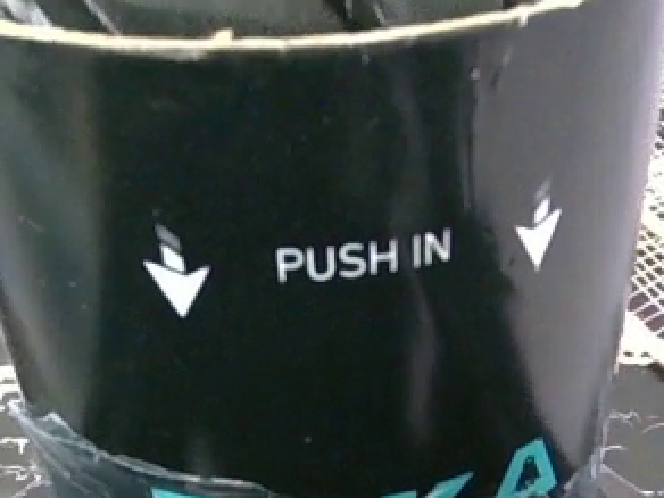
(1) Check the photo: how much farther is the point at (640, 460) than the point at (339, 458)? A rough figure will do.
Solution: ~0.41 m
(2) Please report the distance between the lens and the point at (590, 408). A rough figure will do.
Solution: ~0.09 m
(3) What distance separates the point at (480, 239) from the camera? A rough figure will do.
Solution: ~0.07 m
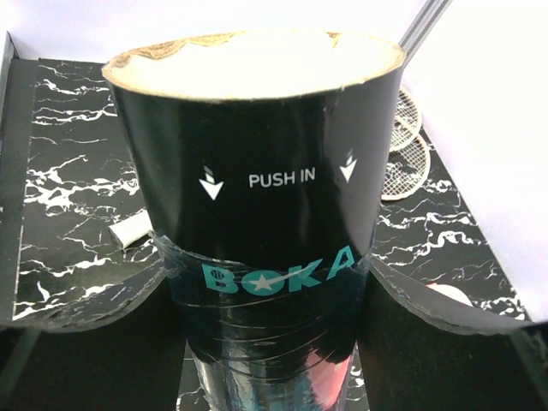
(4) Check the photo: how much farther is the point at (73, 70) than the point at (122, 348)? A rough figure will do.
Solution: ~0.44 m
(5) Please report the distance between the lens and the point at (342, 282). A rough figure will do.
Solution: ~0.08 m
(6) What distance separates the point at (201, 302) from the camera? A rough figure will do.
Solution: ~0.08 m
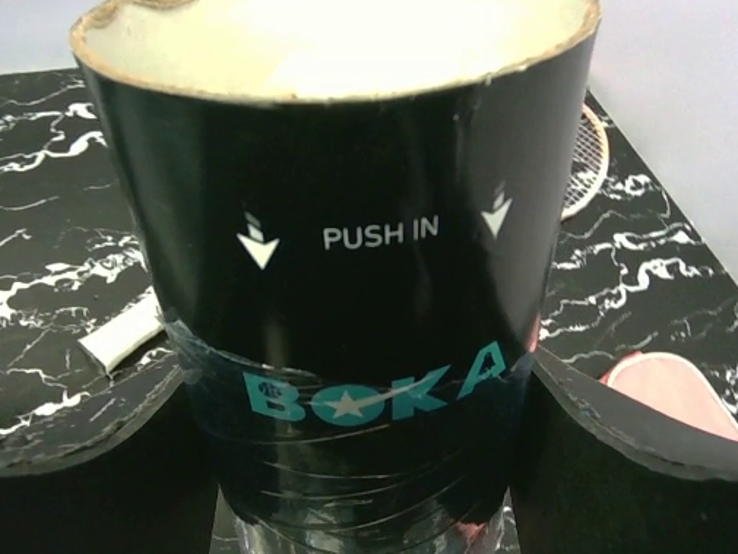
(7) Please report the distance between the lens and the point at (550, 177). A rough figure will do.
Solution: ~0.07 m
(8) What distance separates the point at (199, 459) from the camera? A rough figure will do.
Solution: ~0.11 m
